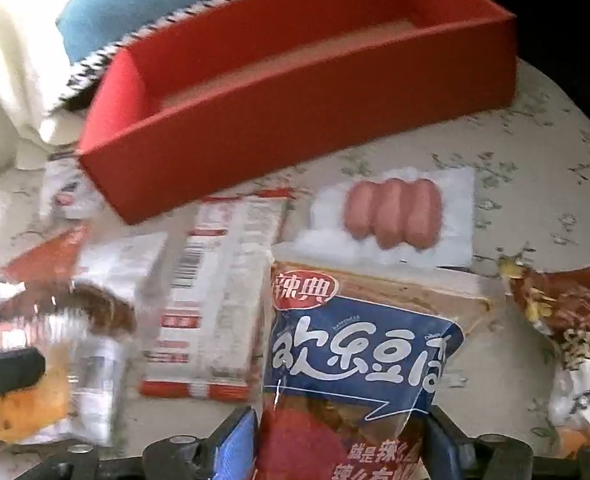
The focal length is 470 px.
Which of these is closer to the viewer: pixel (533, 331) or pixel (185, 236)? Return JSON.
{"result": "pixel (533, 331)"}
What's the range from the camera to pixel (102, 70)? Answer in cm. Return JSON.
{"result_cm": 40.5}
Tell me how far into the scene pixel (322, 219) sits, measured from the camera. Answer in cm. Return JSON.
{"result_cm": 26.5}
